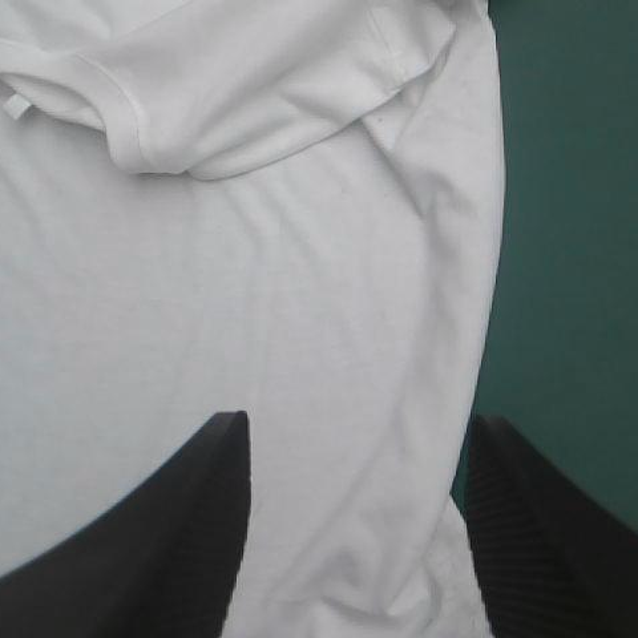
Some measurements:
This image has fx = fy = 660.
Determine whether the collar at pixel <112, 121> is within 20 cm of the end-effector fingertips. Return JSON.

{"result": false}

